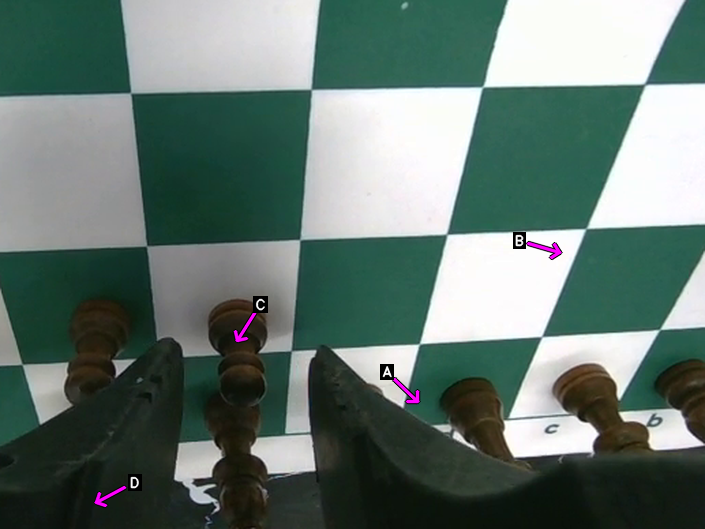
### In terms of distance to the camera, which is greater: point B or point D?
In this photo, of point B and point D, the more distant one is point B.

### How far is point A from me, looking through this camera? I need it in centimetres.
The photo places point A at a depth of 18.9 cm.

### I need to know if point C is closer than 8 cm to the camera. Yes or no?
No.

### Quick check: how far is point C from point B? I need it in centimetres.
distance from point C to point B is roughly 8.7 cm

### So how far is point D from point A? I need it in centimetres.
Measured in 3D, the distance from point D to point A is 13.7 cm.

